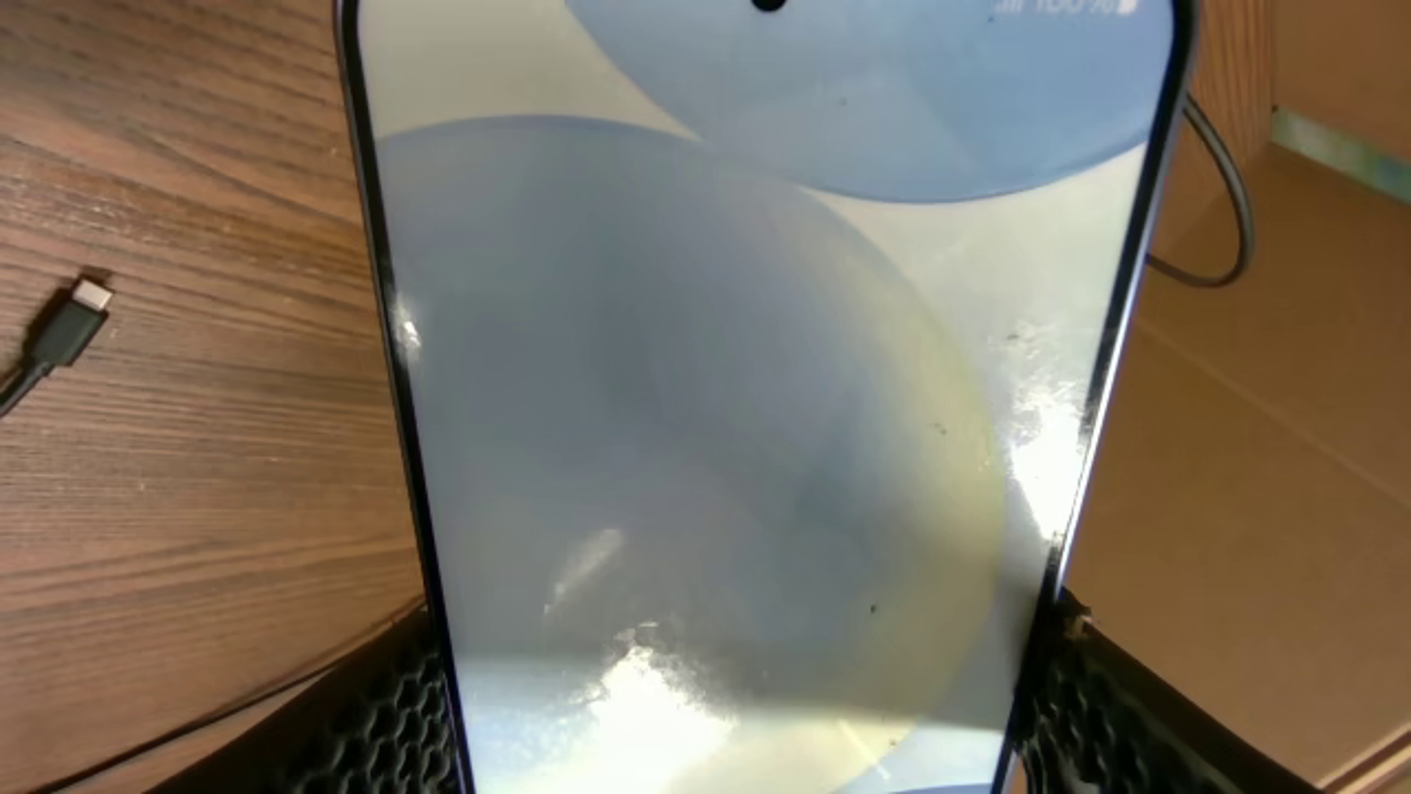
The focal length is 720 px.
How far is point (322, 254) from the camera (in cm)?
24.4
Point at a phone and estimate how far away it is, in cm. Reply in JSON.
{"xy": [761, 219], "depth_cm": 7.0}
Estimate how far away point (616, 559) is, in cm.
8.4
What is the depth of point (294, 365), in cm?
26.5
